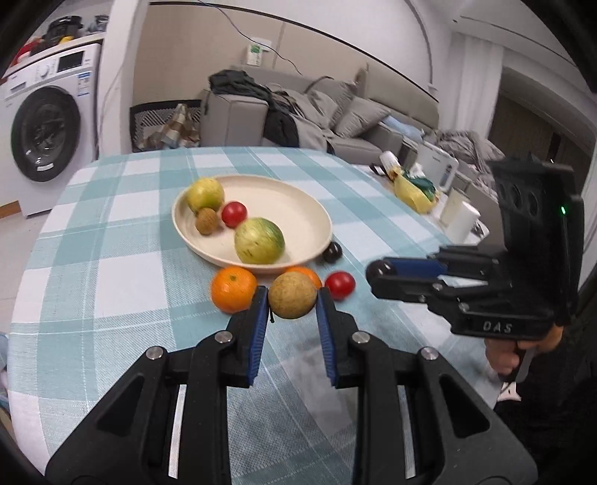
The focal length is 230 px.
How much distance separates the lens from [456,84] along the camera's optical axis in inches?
89.81

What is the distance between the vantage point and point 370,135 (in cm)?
161.5

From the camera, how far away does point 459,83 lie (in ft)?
7.356

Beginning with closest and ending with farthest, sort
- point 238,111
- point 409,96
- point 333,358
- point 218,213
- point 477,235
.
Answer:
point 333,358
point 218,213
point 477,235
point 238,111
point 409,96

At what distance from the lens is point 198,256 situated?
23.1cm

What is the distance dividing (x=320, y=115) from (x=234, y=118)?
0.623 m

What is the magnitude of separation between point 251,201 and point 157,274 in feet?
0.578

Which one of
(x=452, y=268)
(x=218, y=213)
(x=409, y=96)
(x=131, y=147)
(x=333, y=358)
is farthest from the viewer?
(x=409, y=96)

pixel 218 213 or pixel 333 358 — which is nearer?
pixel 333 358

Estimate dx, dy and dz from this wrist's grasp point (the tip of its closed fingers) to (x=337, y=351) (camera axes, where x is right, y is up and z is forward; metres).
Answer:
(0.017, -0.009, -0.055)

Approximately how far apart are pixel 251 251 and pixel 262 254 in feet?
0.033

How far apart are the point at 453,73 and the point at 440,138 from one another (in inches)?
70.36

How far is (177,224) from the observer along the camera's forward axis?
229mm

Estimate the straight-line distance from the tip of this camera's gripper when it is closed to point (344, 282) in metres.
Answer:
0.097

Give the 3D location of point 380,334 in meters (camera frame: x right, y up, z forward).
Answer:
(0.086, -0.098, 0.199)

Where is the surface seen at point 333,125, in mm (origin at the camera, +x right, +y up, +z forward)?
(285, 746, 1438)

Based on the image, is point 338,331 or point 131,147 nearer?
point 338,331

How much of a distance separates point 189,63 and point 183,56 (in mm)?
74

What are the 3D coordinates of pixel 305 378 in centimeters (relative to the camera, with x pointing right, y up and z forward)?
(1.0, -11.2, 15.3)

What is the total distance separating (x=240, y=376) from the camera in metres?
0.066

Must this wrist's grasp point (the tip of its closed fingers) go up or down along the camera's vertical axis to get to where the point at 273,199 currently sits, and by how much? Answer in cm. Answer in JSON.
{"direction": "up", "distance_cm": 8.8}

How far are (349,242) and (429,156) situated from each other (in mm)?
754

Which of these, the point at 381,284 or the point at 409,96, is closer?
the point at 381,284

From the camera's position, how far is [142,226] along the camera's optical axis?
0.795 feet

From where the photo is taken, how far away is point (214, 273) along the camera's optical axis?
219 millimetres

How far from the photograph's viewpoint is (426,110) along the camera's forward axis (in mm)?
2458

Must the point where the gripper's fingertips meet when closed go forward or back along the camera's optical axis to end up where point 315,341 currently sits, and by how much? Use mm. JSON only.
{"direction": "forward", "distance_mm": 52}
